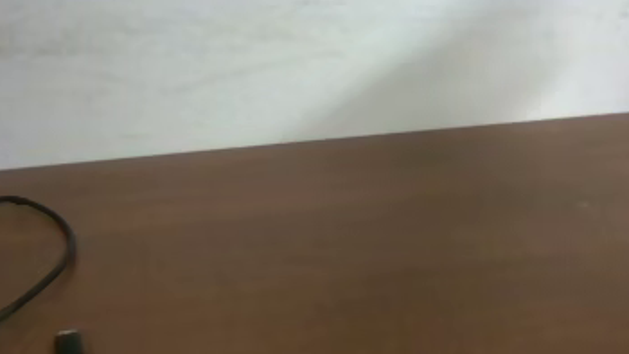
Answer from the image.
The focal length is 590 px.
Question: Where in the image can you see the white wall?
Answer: [297, 17]

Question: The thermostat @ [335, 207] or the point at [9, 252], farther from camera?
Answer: There isn't a thermostat in this view.

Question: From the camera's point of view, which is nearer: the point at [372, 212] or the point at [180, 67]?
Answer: The point at [372, 212] is closer to the camera.

